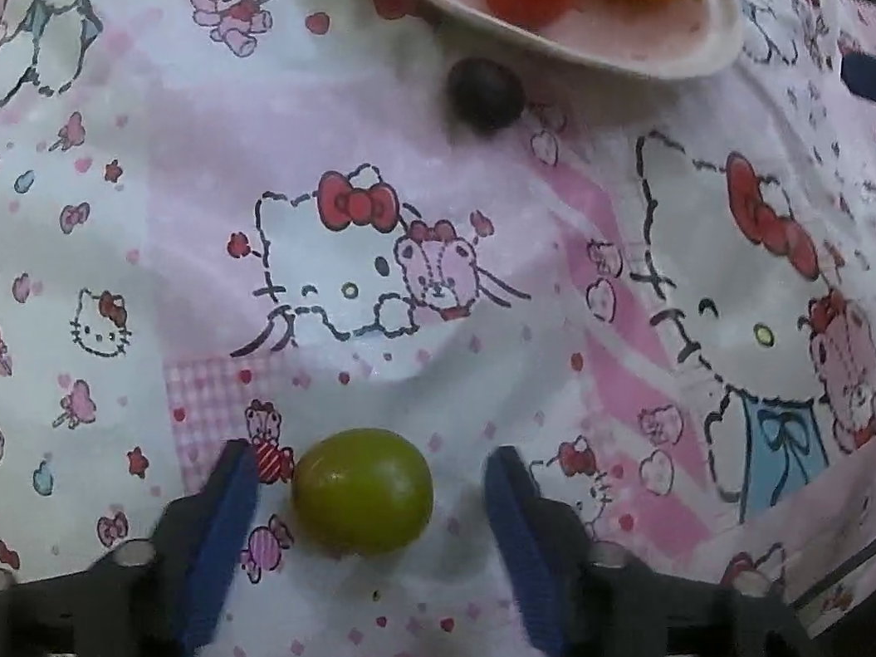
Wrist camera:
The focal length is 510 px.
Depth comparison between the dark berry at <483, 90> and the green fruit at <364, 495>: which is farther?
Answer:
the dark berry
5cm wide hole, the green fruit at <364, 495> pass or not
Reply YES or NO.
Answer:
YES
